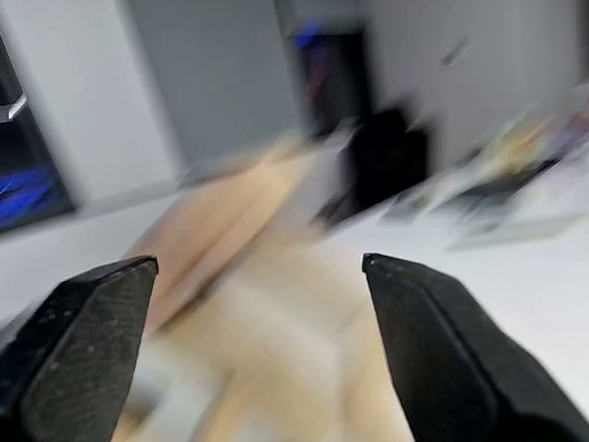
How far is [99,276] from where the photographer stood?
70mm

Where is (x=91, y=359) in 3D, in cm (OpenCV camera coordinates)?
(-4.0, 2.7, 6.2)

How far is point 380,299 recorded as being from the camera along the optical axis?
9.0 cm

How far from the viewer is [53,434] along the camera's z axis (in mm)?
51

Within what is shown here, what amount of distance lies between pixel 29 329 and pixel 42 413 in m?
0.016

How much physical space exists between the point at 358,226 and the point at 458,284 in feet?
2.613

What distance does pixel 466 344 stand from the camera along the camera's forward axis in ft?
0.189

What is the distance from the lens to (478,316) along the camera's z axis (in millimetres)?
63

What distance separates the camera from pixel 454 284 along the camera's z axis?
7.1 centimetres

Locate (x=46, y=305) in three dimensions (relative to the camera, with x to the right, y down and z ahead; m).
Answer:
(-0.048, 0.016, 0.061)

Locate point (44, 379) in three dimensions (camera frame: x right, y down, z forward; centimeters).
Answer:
(-4.0, 2.5, 5.0)

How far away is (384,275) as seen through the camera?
86 mm

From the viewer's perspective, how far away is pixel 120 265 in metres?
0.084

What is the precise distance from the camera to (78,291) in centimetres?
6.4
